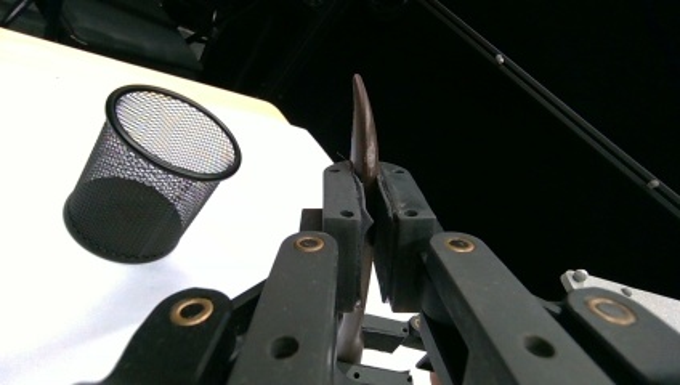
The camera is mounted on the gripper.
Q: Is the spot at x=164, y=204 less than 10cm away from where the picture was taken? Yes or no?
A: no
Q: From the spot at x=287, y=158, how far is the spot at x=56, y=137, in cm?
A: 29cm
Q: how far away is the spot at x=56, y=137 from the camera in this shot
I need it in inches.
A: 11in
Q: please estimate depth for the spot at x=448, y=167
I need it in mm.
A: 1171mm
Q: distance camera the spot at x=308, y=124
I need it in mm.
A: 1466mm
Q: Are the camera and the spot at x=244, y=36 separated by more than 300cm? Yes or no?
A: no
